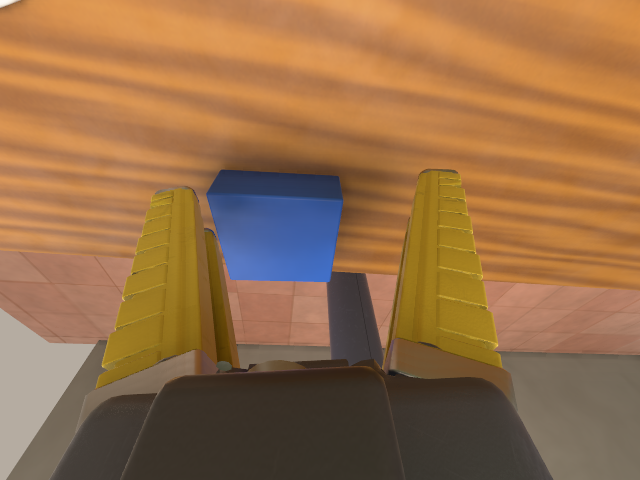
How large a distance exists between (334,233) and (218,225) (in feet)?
0.275

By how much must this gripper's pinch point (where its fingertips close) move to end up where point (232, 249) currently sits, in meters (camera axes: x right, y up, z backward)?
(-0.061, -0.026, -0.040)

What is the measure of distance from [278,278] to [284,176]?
90 mm

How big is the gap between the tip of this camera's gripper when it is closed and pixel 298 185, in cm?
3.0

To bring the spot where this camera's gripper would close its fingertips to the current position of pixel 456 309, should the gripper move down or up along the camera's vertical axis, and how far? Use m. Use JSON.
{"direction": "down", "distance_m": 0.038}

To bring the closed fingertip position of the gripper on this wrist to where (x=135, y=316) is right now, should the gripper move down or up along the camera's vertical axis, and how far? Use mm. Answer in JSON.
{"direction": "down", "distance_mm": 41}

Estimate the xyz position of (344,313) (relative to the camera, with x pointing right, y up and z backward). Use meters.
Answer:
(0.073, -0.218, -0.705)

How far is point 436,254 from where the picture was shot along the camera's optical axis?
0.265 feet

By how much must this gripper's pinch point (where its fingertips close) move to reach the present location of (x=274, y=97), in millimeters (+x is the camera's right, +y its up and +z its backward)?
(-21, 69, -2)

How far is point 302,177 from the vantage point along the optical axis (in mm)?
176

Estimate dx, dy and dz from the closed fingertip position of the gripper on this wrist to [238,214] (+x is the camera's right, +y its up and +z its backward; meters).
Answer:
(-0.049, -0.001, -0.018)

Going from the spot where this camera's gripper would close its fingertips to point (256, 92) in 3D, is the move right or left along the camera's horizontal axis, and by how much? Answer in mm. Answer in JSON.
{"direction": "left", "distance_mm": 32}

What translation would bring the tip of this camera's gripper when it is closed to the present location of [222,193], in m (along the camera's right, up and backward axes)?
(-0.056, 0.011, -0.008)

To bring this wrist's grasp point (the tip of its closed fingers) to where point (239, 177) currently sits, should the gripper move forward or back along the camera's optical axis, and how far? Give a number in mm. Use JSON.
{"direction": "forward", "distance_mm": 24}

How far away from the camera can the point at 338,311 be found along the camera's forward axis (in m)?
0.721

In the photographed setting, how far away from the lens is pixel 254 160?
6.85 inches

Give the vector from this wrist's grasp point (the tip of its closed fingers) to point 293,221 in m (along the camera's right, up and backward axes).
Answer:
(-0.012, -0.006, -0.023)

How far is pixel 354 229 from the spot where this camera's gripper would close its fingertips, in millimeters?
86

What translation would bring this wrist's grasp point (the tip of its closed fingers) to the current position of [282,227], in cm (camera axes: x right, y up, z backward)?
(-2.0, -1.0, -2.7)

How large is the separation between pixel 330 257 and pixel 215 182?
4.00 inches
